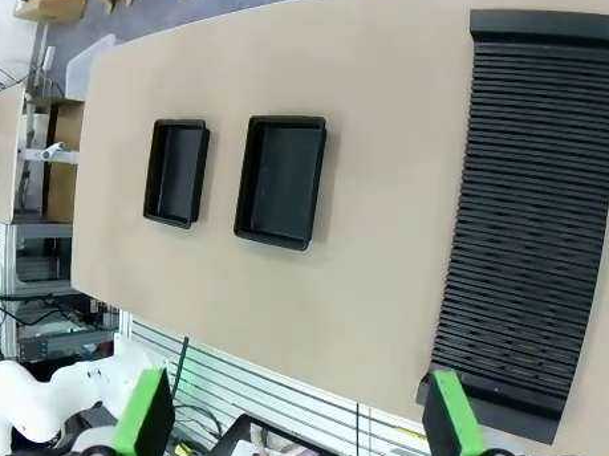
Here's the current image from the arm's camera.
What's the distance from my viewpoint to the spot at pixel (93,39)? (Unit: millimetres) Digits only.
2669

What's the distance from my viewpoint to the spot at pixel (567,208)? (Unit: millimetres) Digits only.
471

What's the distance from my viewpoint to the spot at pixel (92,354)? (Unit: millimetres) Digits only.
2540

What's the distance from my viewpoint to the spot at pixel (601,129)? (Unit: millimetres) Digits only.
445

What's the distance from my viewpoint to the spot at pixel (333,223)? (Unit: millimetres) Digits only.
671

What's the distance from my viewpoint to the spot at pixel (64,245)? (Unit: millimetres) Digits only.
2478

